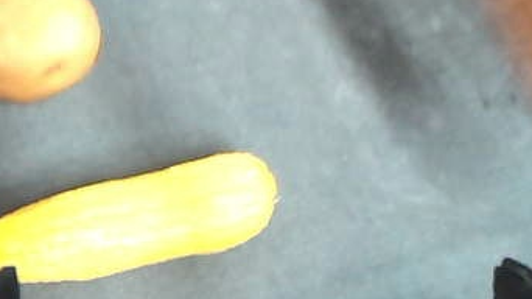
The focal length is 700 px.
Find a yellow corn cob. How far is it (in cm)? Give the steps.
Location: (207, 204)
Edges: (115, 182), (136, 266)
Apparent span = √((136 − 115)² + (266 − 182)²) = 87 px
True span ≈ 3.7 cm
Distance = focal length × true span ÷ apparent span = 700 × 3.7 ÷ 87 = 29.8 cm
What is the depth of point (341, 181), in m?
0.390
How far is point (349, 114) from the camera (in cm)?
41.1
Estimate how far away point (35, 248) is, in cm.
28.3
